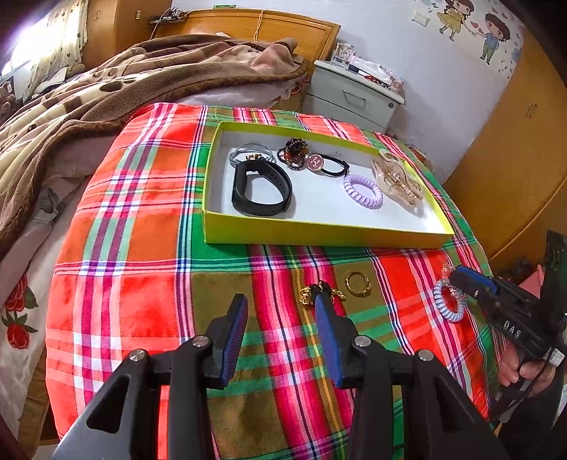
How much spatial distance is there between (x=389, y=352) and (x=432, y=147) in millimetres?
1484

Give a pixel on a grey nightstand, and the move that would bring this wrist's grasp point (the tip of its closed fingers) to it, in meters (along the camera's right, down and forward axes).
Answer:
(350, 95), offset (0.289, -0.644, 0.581)

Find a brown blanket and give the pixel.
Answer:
(106,84)

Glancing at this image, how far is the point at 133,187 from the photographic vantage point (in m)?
0.17

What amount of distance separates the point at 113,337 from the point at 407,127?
1.37 m

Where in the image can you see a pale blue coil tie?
(448, 302)

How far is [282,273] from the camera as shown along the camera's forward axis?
157mm

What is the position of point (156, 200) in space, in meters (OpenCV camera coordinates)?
(-0.110, -0.038, 0.168)

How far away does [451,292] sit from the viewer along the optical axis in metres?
0.19

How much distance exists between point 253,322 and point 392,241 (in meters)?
0.15

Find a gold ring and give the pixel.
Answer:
(358, 283)

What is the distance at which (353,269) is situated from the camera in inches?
6.90

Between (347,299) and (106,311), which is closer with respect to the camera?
(106,311)

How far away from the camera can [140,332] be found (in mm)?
107

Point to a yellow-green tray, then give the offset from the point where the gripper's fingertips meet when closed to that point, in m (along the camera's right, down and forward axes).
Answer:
(319, 235), offset (0.030, -0.041, 0.034)

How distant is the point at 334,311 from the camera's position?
3.88 inches

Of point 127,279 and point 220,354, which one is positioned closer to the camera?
point 220,354

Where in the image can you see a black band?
(260, 189)

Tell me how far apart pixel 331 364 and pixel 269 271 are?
88 millimetres

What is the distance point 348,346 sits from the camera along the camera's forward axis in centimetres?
7.5

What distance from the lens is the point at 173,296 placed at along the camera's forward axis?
12.6 cm

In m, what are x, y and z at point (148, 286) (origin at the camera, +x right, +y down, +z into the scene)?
(-0.088, 0.029, 0.124)

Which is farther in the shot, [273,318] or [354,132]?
[354,132]
